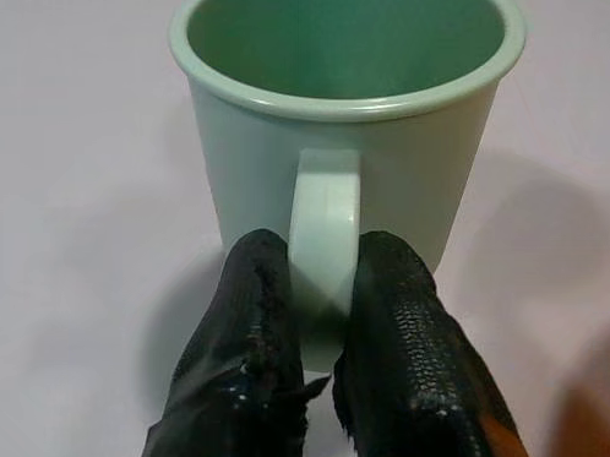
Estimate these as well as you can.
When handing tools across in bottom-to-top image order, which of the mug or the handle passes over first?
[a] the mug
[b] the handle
[b]
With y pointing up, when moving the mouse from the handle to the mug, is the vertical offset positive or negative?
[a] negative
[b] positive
[b]
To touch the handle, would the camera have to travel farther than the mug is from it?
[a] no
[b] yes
[a]
